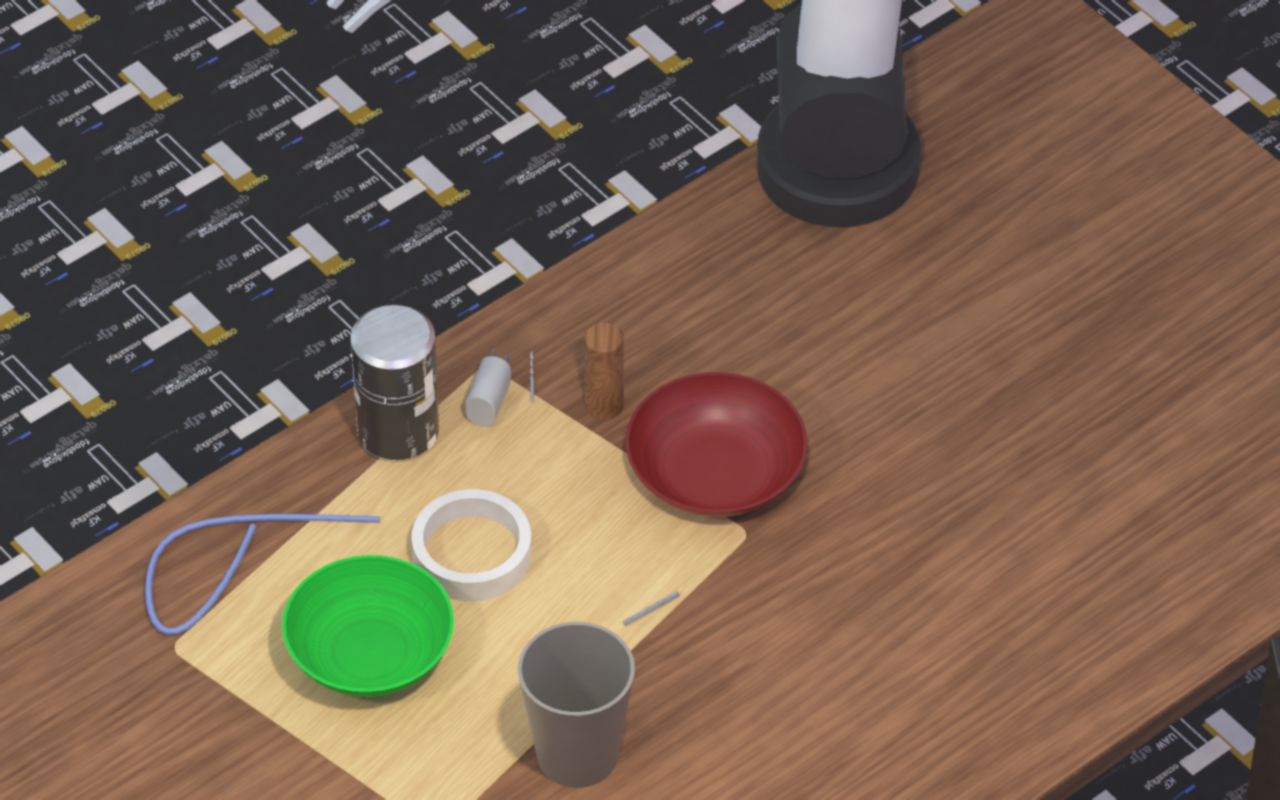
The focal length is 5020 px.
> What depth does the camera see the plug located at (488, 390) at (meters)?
4.02 meters
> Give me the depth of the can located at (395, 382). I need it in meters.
3.94 meters
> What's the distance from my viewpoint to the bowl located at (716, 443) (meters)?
4.03 meters
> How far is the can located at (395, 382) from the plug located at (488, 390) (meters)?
0.11 meters
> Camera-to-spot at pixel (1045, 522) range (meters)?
3.98 meters
